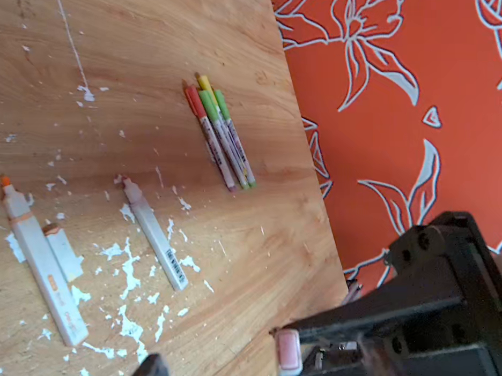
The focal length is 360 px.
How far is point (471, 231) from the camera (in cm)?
17.6
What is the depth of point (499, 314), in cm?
15.3
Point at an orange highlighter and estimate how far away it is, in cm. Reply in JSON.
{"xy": [190, 88], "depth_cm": 46.3}
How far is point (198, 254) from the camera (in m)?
0.402
